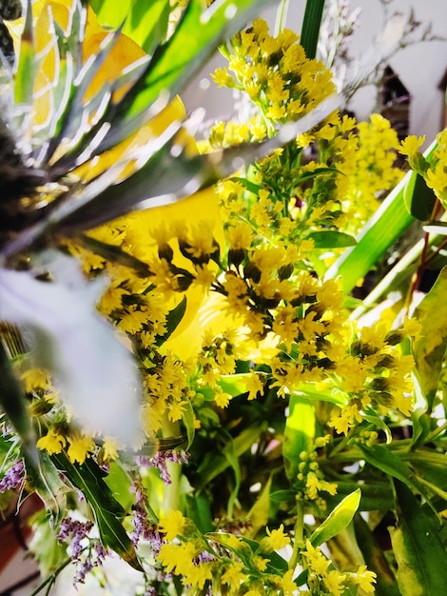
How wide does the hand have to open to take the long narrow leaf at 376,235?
17 millimetres.
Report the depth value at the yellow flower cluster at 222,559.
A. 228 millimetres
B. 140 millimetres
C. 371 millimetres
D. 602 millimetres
C
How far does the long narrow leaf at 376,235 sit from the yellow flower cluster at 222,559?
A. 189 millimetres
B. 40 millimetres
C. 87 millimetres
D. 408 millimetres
A
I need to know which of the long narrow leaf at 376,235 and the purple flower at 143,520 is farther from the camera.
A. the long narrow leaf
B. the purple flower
A
